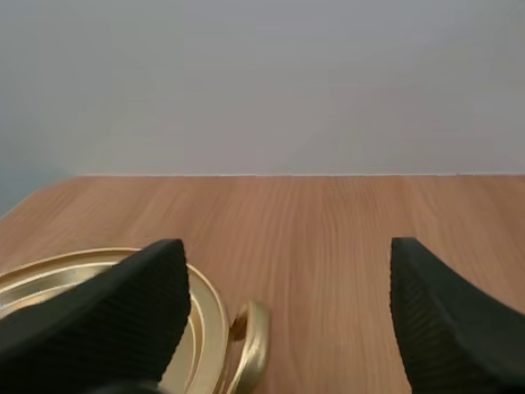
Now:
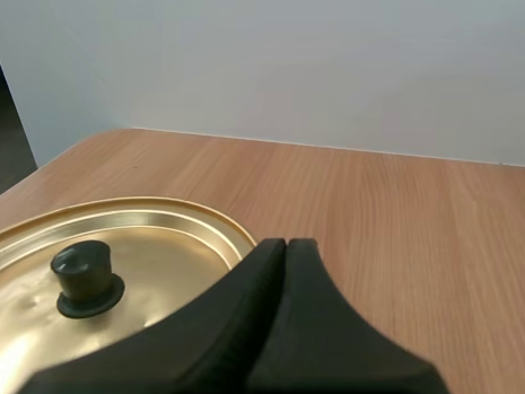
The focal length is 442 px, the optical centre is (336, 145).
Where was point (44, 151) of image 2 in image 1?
out of view
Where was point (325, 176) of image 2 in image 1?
[286, 206]
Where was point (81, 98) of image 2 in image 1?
[28, 151]
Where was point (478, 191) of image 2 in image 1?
[437, 204]
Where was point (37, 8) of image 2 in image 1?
out of view
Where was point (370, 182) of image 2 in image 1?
[332, 207]
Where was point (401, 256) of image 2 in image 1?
[366, 280]
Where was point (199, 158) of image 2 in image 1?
[156, 201]
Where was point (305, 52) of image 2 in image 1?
[254, 84]
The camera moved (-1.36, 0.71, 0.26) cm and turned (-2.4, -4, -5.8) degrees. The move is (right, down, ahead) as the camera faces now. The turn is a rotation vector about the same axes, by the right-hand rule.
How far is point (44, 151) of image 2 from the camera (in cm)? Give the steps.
Match in image 1: out of view, so can't triangulate
Estimated depth ≈ 57.0 cm
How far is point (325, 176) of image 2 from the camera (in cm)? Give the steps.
Match in image 1: (286, 206)
Lens distortion: small
Corrected for the turn = (286, 206) rotated by (2.4, 4, 5.8) degrees = (312, 183)
Disparity in x = 312 - 325 = -13 px
Pixels from centre = 312 - 336 = -24 px
Depth = (focal length * move right - pixels from centre * move ahead) / disparity = (442 * (-1.36) - (-24) * 0.26) / (-13) = (-601.12 - (-6.24)) / (-13) = -594.88 / (-13) = 45.8 cm
